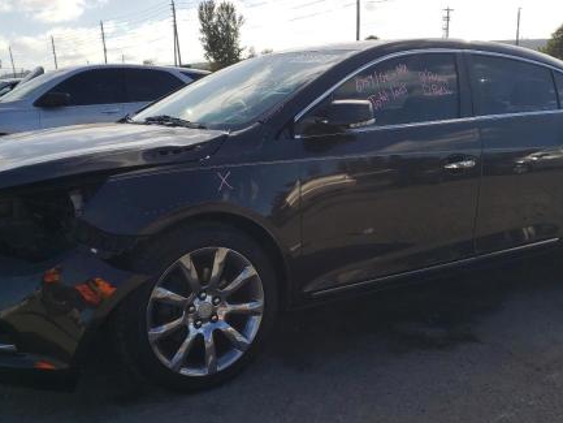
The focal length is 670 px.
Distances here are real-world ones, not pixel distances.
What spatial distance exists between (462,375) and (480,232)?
3.43 ft

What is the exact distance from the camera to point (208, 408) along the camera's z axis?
309 centimetres

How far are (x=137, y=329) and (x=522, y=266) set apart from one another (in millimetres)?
3560

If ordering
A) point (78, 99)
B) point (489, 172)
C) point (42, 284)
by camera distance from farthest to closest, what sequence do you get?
point (78, 99) > point (489, 172) > point (42, 284)

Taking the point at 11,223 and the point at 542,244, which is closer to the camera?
the point at 11,223

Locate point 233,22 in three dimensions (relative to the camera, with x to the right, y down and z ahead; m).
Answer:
(-4.83, -18.84, 67.00)

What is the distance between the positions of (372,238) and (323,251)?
333mm

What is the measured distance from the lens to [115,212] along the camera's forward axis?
2893 millimetres

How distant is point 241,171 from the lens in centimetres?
323

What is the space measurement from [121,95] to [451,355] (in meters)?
6.68

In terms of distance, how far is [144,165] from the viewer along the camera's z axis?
120 inches

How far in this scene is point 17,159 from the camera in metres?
3.10

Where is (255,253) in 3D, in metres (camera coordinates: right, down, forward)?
(-0.13, 0.21, 3.29)

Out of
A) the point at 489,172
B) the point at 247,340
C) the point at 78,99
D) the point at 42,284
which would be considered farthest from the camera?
the point at 78,99

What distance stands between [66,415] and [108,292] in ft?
2.16

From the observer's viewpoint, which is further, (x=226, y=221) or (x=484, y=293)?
(x=484, y=293)

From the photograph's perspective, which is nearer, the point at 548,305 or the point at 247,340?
the point at 247,340

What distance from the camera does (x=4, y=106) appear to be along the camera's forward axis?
28.1 feet

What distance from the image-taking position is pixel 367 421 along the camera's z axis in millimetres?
2988

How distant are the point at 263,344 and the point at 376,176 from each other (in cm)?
109

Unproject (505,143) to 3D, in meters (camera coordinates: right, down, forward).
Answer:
(1.38, -0.42, 4.17)

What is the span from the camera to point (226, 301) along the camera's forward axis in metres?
3.26

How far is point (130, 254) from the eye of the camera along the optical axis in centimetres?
291
